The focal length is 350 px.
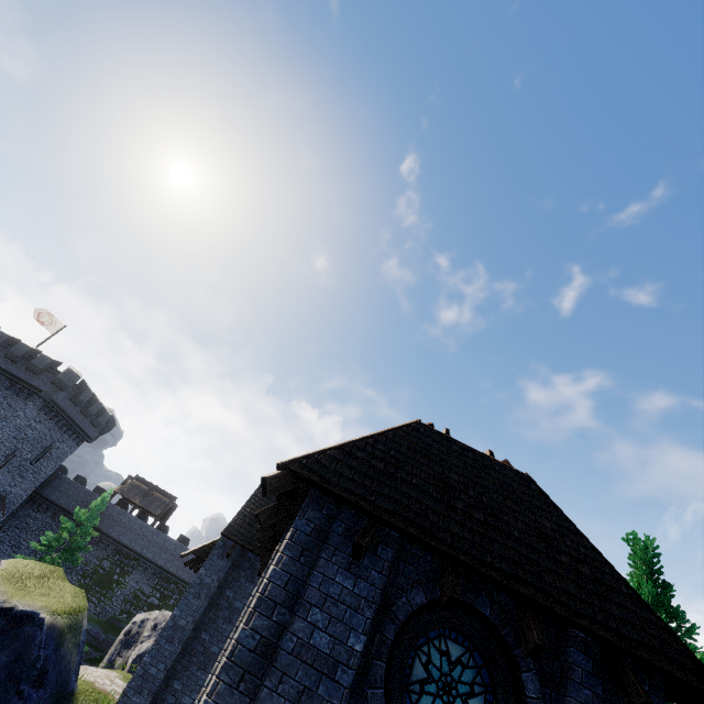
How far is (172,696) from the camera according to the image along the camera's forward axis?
12375 millimetres

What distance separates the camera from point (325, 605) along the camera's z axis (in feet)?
15.7

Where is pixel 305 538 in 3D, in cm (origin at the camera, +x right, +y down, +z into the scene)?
(-72, 286, 540)

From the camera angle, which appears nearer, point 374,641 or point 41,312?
point 374,641

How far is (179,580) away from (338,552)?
1649 inches

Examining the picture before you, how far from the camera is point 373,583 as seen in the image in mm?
5055

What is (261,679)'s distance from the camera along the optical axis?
4.39 meters

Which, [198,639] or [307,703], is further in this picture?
[198,639]

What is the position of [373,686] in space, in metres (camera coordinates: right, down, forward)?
(0.28, 4.37, 4.60)

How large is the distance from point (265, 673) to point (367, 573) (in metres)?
1.70

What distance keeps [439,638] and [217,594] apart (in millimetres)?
12556

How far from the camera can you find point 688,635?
7.91 meters

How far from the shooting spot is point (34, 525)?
123 feet

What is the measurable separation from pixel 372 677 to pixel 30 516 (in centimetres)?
5005

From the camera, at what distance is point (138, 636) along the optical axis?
1955cm

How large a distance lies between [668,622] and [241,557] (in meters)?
14.3

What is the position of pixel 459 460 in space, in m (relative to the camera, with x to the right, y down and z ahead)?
(2.42, 2.44, 7.93)

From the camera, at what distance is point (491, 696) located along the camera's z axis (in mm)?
5023

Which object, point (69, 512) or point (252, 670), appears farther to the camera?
point (69, 512)

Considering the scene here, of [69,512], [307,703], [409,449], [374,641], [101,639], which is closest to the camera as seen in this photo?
[307,703]

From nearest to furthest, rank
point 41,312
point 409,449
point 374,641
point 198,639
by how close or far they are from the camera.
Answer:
1. point 374,641
2. point 409,449
3. point 198,639
4. point 41,312

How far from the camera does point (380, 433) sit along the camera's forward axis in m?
7.52

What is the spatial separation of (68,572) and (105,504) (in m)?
9.82
